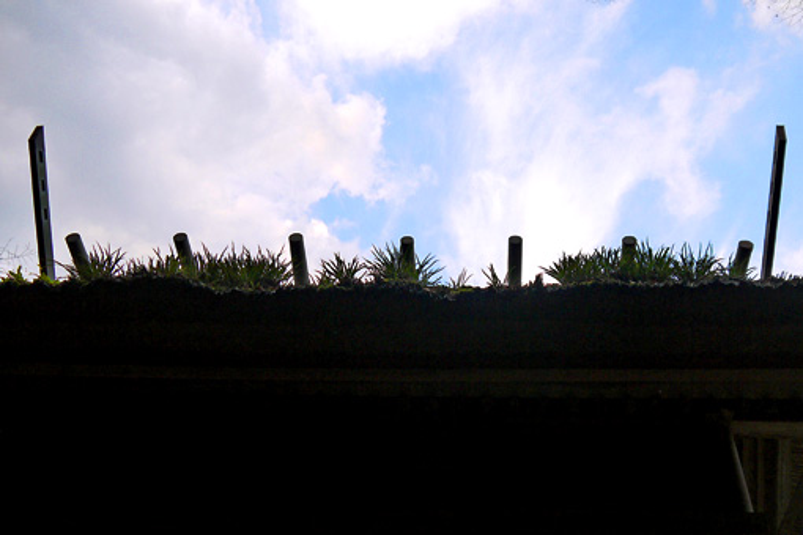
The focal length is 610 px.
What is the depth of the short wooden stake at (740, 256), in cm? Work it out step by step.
Edge pixels: (746, 240), (737, 277)
True size: about 20.2 cm
Size in the image = sqrt((746 - 737)^2 + (277 - 240)^2) = 38 px
Distance from the camera = focal length * true size / size in the image = 610 * 20.2 / 38 = 324.3 cm
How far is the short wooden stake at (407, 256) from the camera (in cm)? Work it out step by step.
Edge pixels: (406, 235), (409, 277)
True size: about 18.8 cm
Size in the image = sqrt((409 - 406)^2 + (277 - 235)^2) = 42 px
Distance from the camera = focal length * true size / size in the image = 610 * 18.8 / 42 = 273.0 cm
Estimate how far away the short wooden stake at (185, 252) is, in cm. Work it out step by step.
Edge pixels: (179, 232), (188, 267)
True size: about 18.8 cm
Size in the image = sqrt((188 - 179)^2 + (267 - 232)^2) = 36 px
Distance from the camera = focal length * true size / size in the image = 610 * 18.8 / 36 = 318.6 cm
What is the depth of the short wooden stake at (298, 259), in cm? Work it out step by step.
Edge pixels: (295, 232), (302, 287)
True size: about 28.2 cm
Size in the image = sqrt((302 - 295)^2 + (287 - 232)^2) = 55 px
Distance from the camera = focal length * true size / size in the image = 610 * 28.2 / 55 = 312.8 cm
